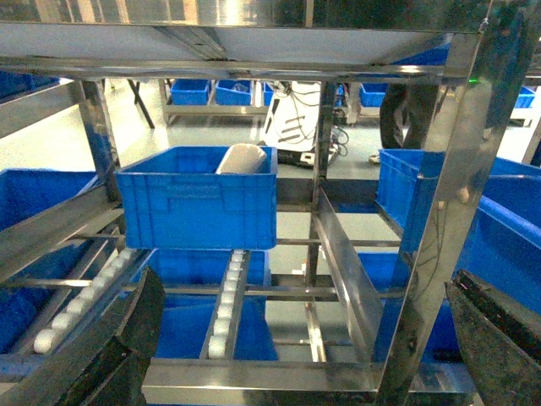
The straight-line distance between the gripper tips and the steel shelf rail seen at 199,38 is 278 millimeters.
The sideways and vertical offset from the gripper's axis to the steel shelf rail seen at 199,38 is 77 millimeters to the left and 47 millimeters up.
